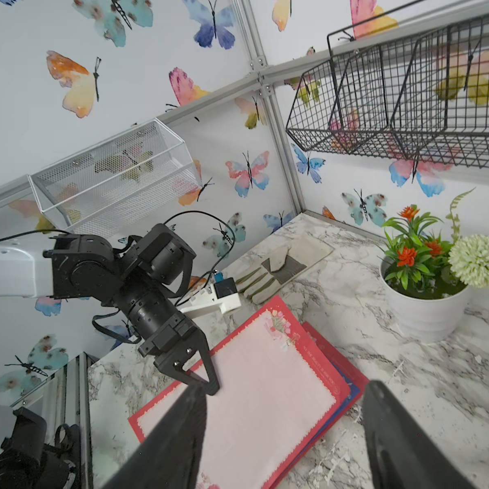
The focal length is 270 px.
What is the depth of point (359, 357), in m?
0.461
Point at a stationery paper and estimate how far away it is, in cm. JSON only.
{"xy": [282, 393], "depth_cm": 35.7}
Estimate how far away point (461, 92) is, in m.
0.406
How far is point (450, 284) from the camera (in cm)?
40.2
